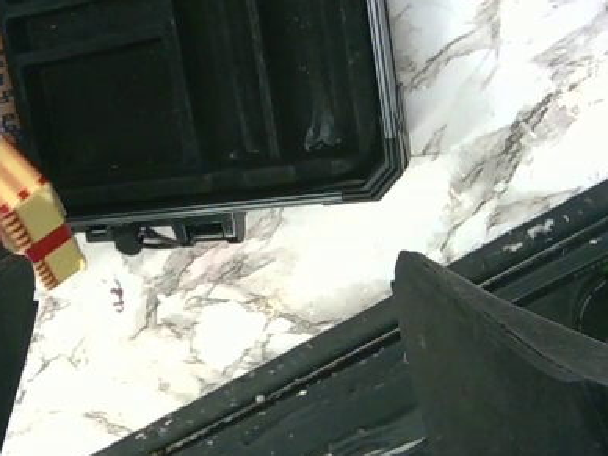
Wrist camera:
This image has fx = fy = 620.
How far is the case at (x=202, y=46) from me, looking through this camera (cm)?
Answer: 31.4 centimetres.
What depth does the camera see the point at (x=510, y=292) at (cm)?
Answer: 34.8 centimetres.
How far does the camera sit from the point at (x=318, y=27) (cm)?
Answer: 30.0 centimetres.
